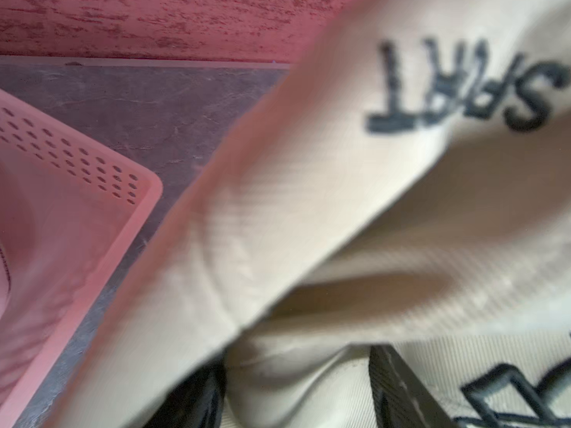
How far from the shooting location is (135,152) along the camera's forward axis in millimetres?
337

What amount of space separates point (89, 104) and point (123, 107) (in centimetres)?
3.5

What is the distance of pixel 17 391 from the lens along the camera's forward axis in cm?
16.4

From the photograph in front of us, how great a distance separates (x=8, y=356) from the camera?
0.222 m

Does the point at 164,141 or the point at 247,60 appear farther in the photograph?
the point at 247,60

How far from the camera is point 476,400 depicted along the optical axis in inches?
3.54

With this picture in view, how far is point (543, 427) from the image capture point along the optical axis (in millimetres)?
90

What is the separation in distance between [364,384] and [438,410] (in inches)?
1.88

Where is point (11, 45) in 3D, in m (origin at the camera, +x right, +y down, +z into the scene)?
(-0.328, -0.190, 0.325)

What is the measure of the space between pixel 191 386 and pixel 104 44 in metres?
0.463

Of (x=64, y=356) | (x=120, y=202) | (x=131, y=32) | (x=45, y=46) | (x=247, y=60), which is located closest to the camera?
(x=64, y=356)

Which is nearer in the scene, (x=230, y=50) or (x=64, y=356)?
(x=64, y=356)

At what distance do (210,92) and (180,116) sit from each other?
0.254 ft

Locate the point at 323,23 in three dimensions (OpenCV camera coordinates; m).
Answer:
(0.085, -0.395, 0.562)

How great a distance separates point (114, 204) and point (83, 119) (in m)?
0.116

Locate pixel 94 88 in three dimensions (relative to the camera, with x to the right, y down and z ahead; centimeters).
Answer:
(-24.4, -15.2, 34.4)

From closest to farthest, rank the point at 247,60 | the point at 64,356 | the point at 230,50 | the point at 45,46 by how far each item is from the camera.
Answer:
the point at 64,356
the point at 45,46
the point at 230,50
the point at 247,60

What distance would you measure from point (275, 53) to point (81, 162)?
0.458 m

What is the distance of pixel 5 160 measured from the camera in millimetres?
267

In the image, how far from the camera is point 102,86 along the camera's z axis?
0.349 m

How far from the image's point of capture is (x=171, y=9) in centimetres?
37.9

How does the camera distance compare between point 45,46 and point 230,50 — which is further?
point 230,50

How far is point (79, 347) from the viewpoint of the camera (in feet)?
0.809
